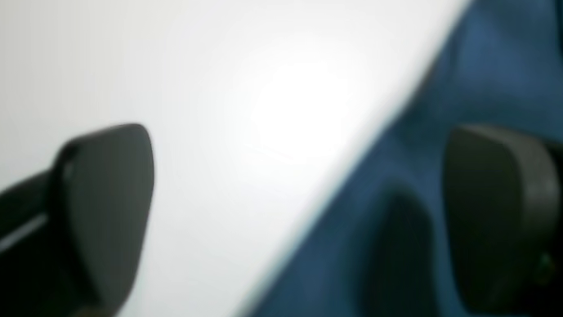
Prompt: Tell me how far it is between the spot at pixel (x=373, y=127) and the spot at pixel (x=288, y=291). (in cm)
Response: 5.5

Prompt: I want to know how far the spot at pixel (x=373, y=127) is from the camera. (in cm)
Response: 13.5

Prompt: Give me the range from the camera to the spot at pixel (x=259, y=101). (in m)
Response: 0.132

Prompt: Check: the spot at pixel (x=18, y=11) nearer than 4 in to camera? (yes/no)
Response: no

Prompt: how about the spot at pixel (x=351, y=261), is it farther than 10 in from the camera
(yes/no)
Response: no

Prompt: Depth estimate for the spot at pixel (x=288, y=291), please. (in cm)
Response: 11.7

